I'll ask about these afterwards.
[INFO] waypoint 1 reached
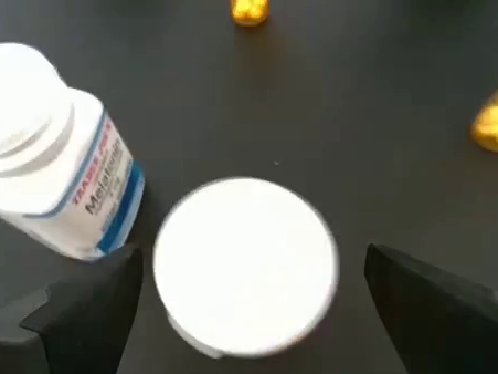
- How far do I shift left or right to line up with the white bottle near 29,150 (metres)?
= 0.066 to the left
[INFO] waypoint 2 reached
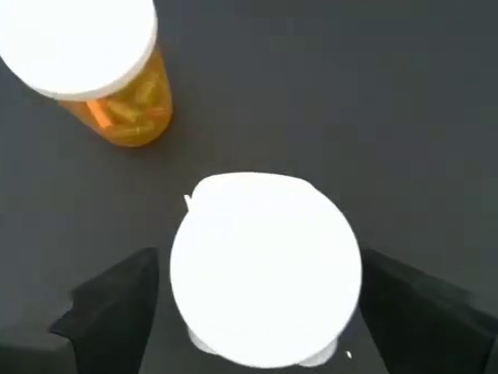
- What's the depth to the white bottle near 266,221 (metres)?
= 0.084
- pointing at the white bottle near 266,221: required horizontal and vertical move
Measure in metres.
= 0.001 to the right, then 0.022 up
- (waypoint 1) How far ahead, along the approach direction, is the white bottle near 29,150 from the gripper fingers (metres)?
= 0.006
